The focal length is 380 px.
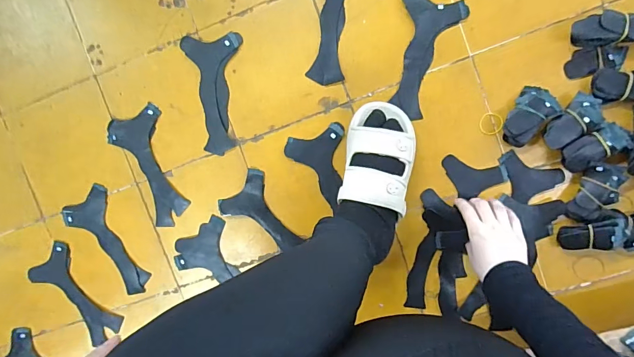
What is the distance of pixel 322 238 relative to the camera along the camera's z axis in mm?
422

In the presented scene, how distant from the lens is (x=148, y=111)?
62.5 centimetres

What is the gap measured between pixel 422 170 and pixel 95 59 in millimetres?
572

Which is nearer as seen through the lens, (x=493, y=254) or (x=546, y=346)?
(x=546, y=346)

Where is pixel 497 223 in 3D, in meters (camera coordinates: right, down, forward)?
(0.253, 0.063, 0.528)

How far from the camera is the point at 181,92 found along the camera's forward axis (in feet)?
2.044

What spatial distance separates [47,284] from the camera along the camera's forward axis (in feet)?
2.217

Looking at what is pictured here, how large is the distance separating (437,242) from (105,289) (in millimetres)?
580

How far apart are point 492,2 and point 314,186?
39.1cm

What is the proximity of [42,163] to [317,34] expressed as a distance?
51.9cm

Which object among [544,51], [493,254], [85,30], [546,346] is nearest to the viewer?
[546,346]

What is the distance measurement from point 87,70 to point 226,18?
0.827 feet

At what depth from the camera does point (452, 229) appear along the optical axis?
1.983 ft

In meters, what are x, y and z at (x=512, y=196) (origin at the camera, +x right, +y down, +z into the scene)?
(0.305, 0.028, 0.591)

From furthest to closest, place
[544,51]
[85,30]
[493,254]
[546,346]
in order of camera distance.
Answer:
1. [85,30]
2. [544,51]
3. [493,254]
4. [546,346]

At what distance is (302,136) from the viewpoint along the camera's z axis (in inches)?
24.27

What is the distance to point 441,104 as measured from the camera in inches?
23.33

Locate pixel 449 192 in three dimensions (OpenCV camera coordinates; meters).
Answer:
(0.212, 0.022, 0.602)

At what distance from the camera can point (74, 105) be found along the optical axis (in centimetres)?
63.3

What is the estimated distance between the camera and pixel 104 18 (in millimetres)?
620

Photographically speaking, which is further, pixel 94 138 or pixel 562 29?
pixel 94 138

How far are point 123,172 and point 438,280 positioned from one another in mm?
555

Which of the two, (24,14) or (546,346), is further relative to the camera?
(24,14)
